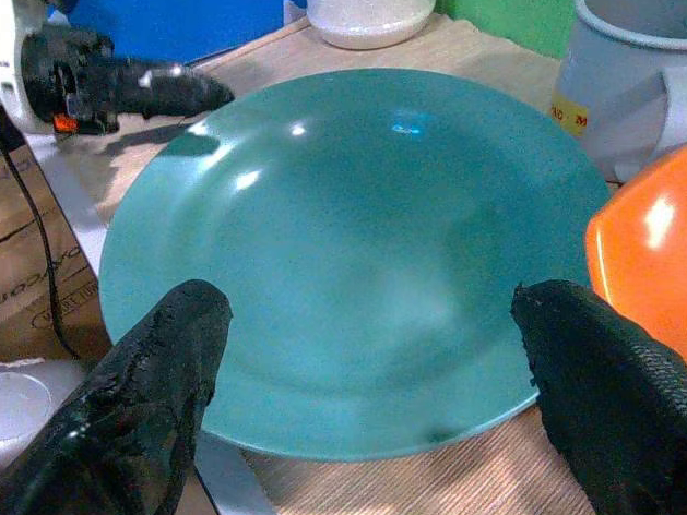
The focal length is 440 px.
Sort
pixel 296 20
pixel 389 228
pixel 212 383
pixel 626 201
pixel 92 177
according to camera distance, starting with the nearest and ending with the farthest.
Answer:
pixel 212 383
pixel 626 201
pixel 389 228
pixel 92 177
pixel 296 20

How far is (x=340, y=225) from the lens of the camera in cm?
22.8

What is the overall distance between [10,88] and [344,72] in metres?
0.18

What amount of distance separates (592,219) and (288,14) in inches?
13.92

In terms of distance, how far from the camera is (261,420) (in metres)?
0.15

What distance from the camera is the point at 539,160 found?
0.22 m

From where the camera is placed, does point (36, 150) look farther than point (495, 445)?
Yes

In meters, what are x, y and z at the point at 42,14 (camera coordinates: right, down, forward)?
(-0.167, -0.134, 0.246)

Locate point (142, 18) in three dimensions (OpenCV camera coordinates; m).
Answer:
(-0.154, -0.184, 0.338)

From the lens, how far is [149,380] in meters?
0.07

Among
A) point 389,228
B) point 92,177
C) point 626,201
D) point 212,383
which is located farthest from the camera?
point 92,177

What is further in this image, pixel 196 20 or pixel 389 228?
pixel 196 20

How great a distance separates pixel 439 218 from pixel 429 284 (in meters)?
0.04

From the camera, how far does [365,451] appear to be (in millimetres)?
136

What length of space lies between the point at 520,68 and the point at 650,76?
14.3 centimetres

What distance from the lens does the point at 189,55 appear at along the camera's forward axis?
377mm

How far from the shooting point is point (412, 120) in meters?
0.26

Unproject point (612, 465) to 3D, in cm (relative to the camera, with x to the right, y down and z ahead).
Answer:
(4.0, 3.1, 6.7)

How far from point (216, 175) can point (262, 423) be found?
0.482 ft

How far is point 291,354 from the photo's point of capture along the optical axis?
0.595 ft

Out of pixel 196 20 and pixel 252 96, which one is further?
pixel 196 20

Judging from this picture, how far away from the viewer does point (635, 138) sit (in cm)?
21.0
